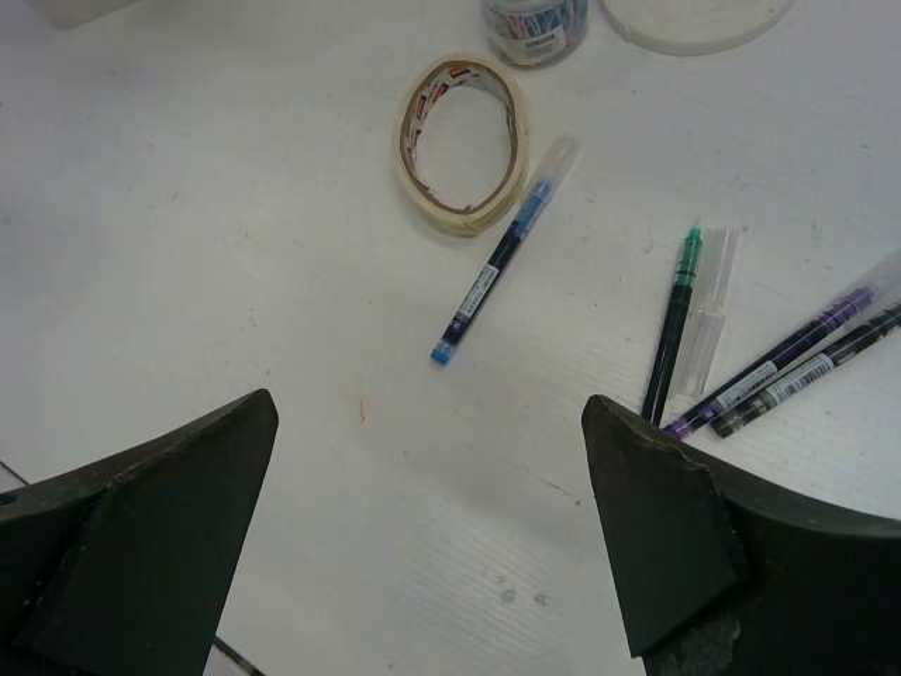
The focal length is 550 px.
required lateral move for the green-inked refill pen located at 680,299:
right
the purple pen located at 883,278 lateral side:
right
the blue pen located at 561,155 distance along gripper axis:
19.1cm
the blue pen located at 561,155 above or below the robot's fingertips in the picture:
above
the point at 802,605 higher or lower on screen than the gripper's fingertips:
lower
